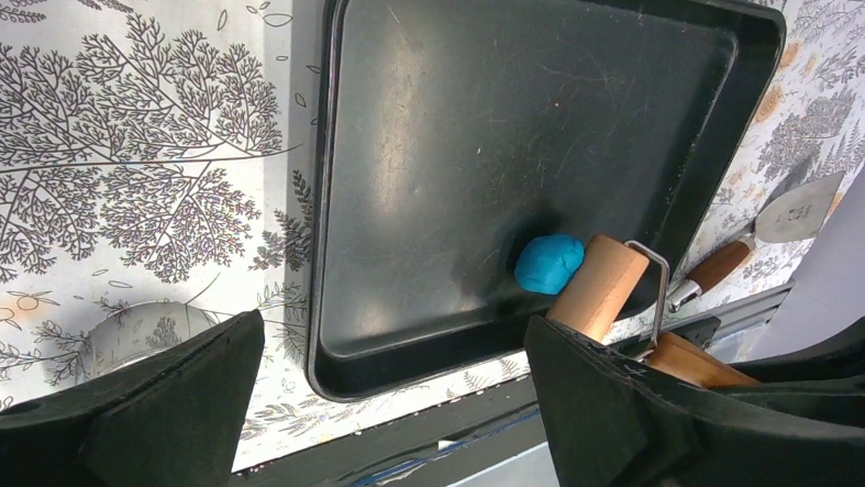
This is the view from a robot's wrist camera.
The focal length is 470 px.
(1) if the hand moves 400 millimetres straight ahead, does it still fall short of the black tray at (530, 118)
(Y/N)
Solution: N
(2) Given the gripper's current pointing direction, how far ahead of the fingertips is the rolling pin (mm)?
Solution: 105 millimetres
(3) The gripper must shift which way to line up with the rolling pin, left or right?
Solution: right
